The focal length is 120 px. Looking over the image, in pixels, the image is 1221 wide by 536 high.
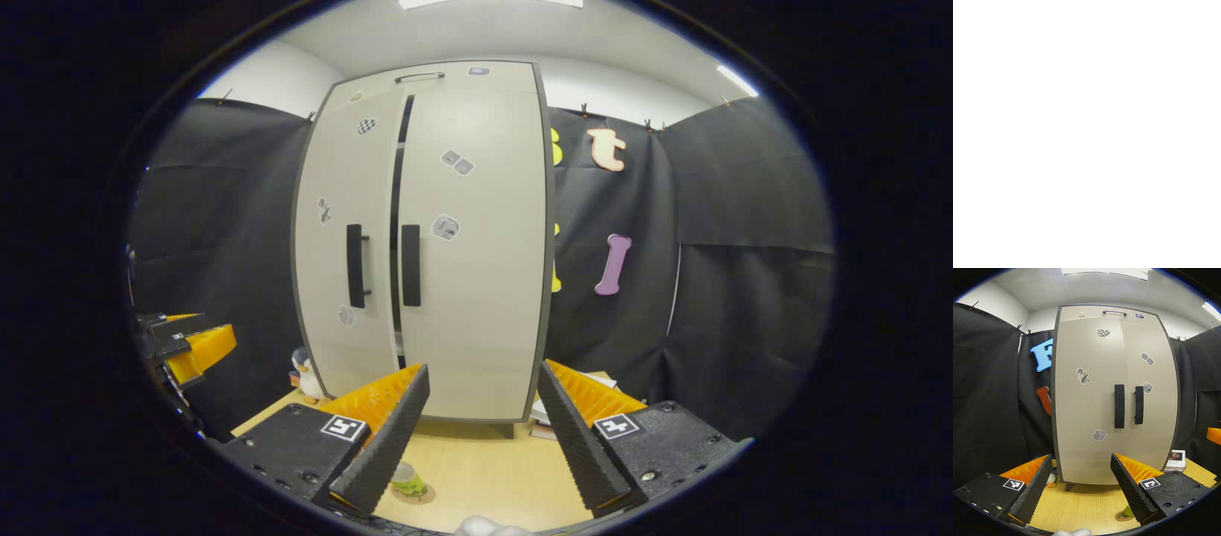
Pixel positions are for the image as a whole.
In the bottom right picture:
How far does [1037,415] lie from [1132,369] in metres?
0.873

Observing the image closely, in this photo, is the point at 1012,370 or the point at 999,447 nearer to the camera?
the point at 999,447

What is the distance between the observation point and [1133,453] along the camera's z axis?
302mm

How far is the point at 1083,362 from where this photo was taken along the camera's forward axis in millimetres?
302

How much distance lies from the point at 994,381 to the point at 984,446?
549 millimetres

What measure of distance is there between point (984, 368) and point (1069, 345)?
0.720 m

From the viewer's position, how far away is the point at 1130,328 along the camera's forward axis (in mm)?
290

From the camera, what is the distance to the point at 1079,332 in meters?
0.299

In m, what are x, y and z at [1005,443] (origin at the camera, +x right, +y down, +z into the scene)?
(-0.638, 0.376, 0.725)

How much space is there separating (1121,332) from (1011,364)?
963mm

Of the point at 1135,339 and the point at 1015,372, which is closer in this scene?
the point at 1135,339

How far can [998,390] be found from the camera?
28.29 inches

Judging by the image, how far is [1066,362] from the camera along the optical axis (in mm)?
305

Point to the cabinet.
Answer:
[1089, 417]

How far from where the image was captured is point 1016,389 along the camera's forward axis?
0.919 metres

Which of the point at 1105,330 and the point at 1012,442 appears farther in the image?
the point at 1012,442

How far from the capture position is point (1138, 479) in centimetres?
7.1

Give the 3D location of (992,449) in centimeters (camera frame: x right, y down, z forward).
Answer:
(-67.0, 38.7, 58.0)
